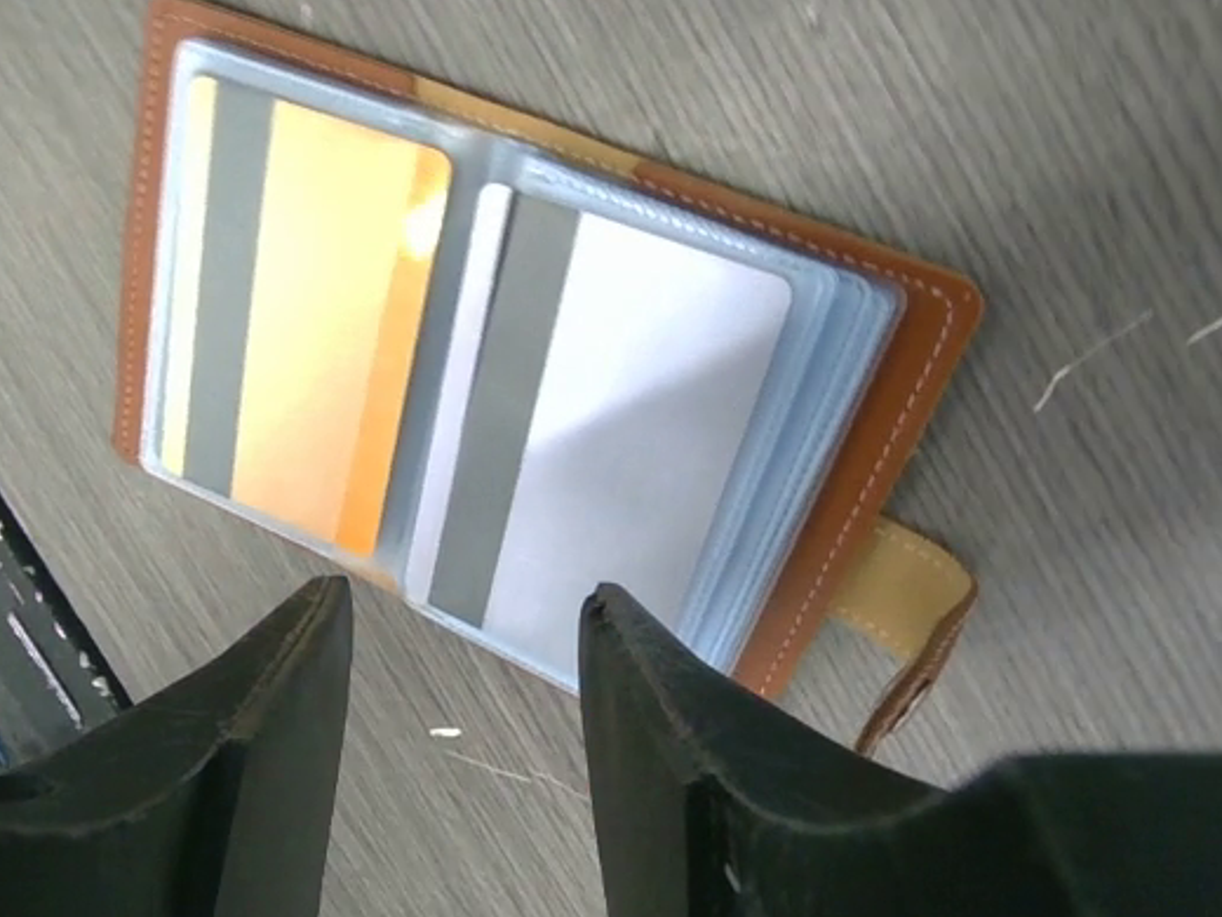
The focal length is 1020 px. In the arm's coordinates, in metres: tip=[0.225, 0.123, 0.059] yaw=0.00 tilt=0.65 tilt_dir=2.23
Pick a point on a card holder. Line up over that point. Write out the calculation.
Card holder: at (536, 372)
Spot straight below the gripper: (558, 502)
Error right in the image ≈ -0.005 m
Error up in the image ≈ 0.024 m
Image right, in the arm's axes = (cos(yaw), sin(yaw)) = (cos(0.00), sin(0.00)) = (1.000, 0.000)
Image up, in the arm's axes = (-sin(yaw), cos(yaw)) = (0.000, 1.000)
Move = error right × image right + error up × image up = -0.005 × (1.000, 0.000) + 0.024 × (0.000, 1.000) = (-0.005, 0.024) m
New position = tip + move = (0.225, 0.123) + (-0.005, 0.024) = (0.220, 0.147) m
Distance to move = √((-0.005)² + 0.024²) = 0.025 m
Lined up before moving (within 0.02 m)? 0.025 ≥ 0.02, so no
